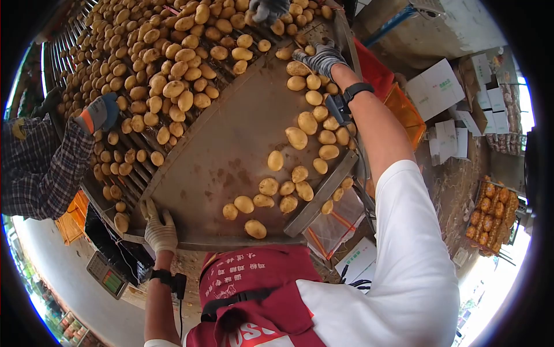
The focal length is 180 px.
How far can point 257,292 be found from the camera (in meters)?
0.265

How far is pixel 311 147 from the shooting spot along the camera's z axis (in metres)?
0.465

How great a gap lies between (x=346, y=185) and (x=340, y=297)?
1.156ft

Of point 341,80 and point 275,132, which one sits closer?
point 341,80

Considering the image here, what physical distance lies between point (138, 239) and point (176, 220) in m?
0.141

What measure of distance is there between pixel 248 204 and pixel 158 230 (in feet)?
0.803

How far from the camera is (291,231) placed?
1.554 feet

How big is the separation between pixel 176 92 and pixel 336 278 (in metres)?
1.787

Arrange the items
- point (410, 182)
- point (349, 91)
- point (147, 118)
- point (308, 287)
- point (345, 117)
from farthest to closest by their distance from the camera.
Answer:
point (147, 118)
point (345, 117)
point (349, 91)
point (308, 287)
point (410, 182)

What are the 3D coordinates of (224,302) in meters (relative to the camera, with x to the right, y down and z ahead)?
(-0.083, 0.238, 0.250)

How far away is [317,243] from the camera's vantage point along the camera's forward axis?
70.3 cm

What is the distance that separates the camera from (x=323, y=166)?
1.460ft

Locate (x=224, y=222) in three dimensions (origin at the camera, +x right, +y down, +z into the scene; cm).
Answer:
(-12.5, 14.2, 46.9)

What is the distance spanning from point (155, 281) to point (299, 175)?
423 mm

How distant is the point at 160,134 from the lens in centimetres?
36.2

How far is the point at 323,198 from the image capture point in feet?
1.533

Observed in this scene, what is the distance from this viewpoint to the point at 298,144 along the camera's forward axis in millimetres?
419

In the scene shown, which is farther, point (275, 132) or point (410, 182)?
point (275, 132)

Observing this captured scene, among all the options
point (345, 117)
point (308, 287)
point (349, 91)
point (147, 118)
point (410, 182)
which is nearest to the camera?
point (410, 182)

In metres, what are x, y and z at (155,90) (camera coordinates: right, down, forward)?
(-0.267, -0.191, 0.318)

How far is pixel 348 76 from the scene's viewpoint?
0.290 meters

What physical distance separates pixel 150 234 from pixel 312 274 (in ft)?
1.335

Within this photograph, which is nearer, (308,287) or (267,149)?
(308,287)
